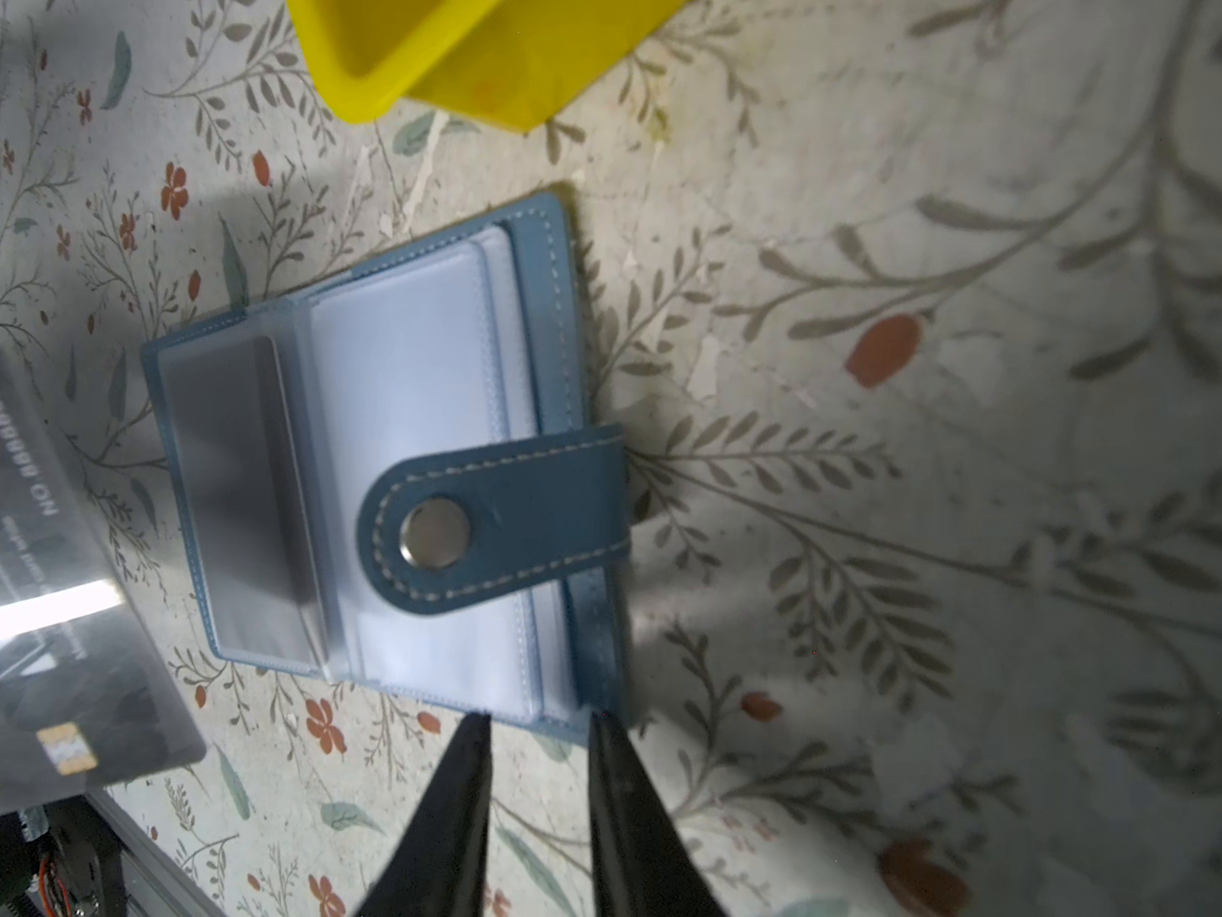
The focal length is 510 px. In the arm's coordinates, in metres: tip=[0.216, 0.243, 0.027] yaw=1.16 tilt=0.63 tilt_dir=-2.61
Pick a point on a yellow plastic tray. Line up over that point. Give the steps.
Yellow plastic tray: pixel (498, 62)
Spot straight below the gripper: (574, 714)
Offset right in the image ≈ -0.001 m
Offset up in the image ≈ 0.104 m
Image right, in the arm's axes = (cos(yaw), sin(yaw)) = (cos(1.16), sin(1.16)) = (0.399, 0.917)
Image up, in the arm's axes = (-sin(yaw), cos(yaw)) = (-0.917, 0.399)
Move = offset right × image right + offset up × image up = -0.001 × (0.399, 0.917) + 0.104 × (-0.917, 0.399) = (-0.096, 0.041) m
Goal = tip + move = (0.216, 0.243) + (-0.096, 0.041) = (0.120, 0.284) m
Length of the move = √((-0.096)² + 0.041²) = 0.104 m
Lined up before the move (within 0.02 m)? 0.104 ≥ 0.02, so no
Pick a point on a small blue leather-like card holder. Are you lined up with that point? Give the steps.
Small blue leather-like card holder: pixel (401, 498)
Spot straight below the gripper: (574, 714)
Offset right in the image ≈ -0.007 m
Offset up in the image ≈ 0.047 m
Image right, in the arm's axes = (cos(yaw), sin(yaw)) = (cos(1.16), sin(1.16)) = (0.399, 0.917)
Image up, in the arm's axes = (-sin(yaw), cos(yaw)) = (-0.917, 0.399)
Move = offset right × image right + offset up × image up = -0.007 × (0.399, 0.917) + 0.047 × (-0.917, 0.399) = (-0.046, 0.012) m
Goal = tip + move = (0.216, 0.243) + (-0.046, 0.012) = (0.170, 0.255) m
Length of the move = √((-0.046)² + 0.012²) = 0.048 m
Lined up (within 0.02 m)? 0.048 ≥ 0.02, so no
